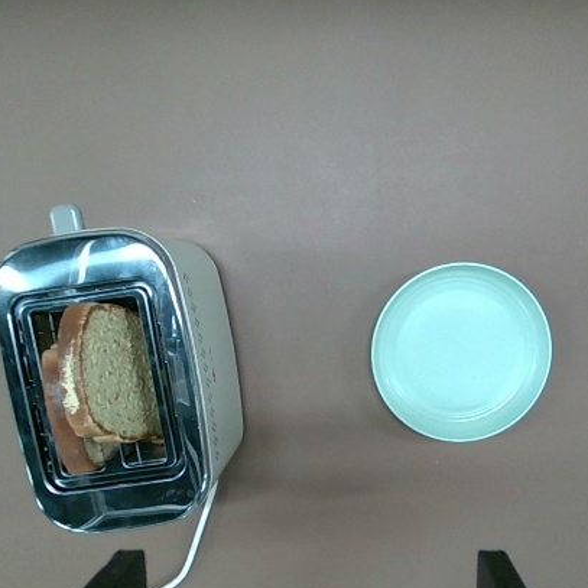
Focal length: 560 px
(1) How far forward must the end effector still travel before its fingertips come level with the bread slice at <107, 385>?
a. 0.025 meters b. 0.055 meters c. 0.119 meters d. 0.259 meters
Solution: d. 0.259 meters
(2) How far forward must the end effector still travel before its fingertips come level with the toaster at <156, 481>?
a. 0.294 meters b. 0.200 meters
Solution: a. 0.294 meters
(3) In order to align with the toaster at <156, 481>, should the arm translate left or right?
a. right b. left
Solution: b. left
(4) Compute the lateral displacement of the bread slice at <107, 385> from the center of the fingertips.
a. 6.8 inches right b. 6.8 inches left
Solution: b. 6.8 inches left
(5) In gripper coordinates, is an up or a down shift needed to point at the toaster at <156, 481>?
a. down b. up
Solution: a. down
